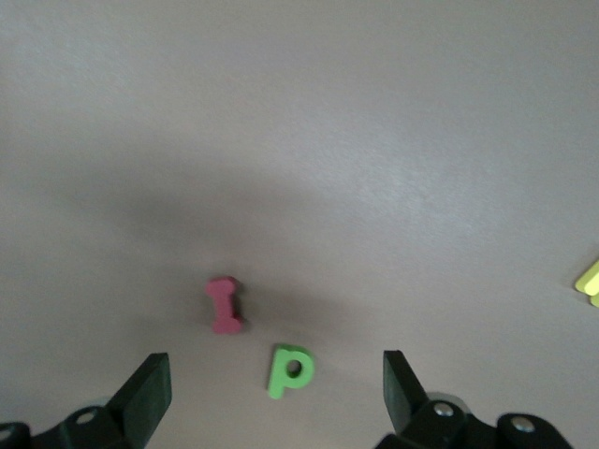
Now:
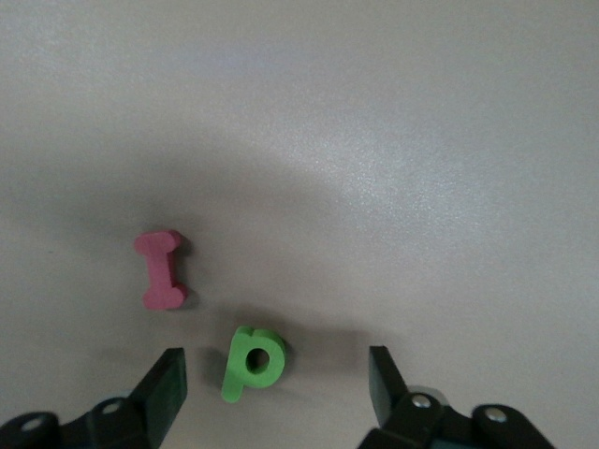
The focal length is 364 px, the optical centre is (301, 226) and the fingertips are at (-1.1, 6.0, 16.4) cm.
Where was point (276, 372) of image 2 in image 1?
[308, 377]
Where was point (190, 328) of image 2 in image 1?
[246, 347]
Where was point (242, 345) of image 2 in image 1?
[282, 358]
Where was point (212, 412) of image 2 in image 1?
[263, 407]
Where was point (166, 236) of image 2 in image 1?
[226, 282]
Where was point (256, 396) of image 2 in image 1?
[295, 393]
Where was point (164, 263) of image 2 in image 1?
[226, 301]
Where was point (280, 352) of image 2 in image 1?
[310, 362]
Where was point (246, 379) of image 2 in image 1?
[286, 382]
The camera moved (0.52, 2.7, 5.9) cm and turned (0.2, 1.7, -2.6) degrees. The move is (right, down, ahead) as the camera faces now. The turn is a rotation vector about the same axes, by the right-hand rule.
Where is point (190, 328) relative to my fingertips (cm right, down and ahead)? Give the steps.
Same point in image 1: (246, 347)
Lens distortion: small
Without the rotation = (246, 347) rotated by (-0.2, -1.7, 2.6) degrees = (229, 346)
Disparity in x = 229 - 190 = 39 px
Pixels from centre = 229 - 301 = -72 px
Depth = (focal length * move right - pixels from centre * move ahead) / disparity = (364 * 0.52 - (-72) * 5.9) / 39 = (189.28 - (-424.8)) / 39 = 614.08 / 39 = 15.7 cm
Right of the camera = (x - centre x) * depth / focal length = (190 - 301) * 15.7 / 364 = -4.8 cm
Down from the camera = (y - centre y) * depth / focal length = (328 - 226) * 15.7 / 364 = 4.4 cm
Offset = (right, down, depth) - fingertips = (-4.8, 4.4, 15.7) - (-1.1, 6.0, 16.4) = (-3.7, -1.6, -0.7) cm
Is that point where the fingertips would close? maybe
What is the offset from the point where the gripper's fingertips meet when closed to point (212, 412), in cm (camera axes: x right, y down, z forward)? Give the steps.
Same point in image 1: (263, 407)
Lens distortion: small
Without the rotation = (263, 407) rotated by (-0.2, -1.7, 2.6) degrees = (244, 407)
Disparity in x = 244 - 212 = 32 px
Pixels from centre = 244 - 301 = -57 px
Depth = (focal length * move right - pixels from centre * move ahead) / disparity = (364 * 0.52 - (-57) * 5.9) / 32 = (189.28 - (-336.3)) / 32 = 525.58 / 32 = 16.4 cm
Right of the camera = (x - centre x) * depth / focal length = (212 - 301) * 16.4 / 364 = -4.0 cm
Down from the camera = (y - centre y) * depth / focal length = (412 - 226) * 16.4 / 364 = 8.4 cm
Offset = (right, down, depth) - fingertips = (-4.0, 8.4, 16.4) - (-1.1, 6.0, 16.4) = (-2.9, 2.4, 0.0) cm
Is that point where the fingertips would close? no
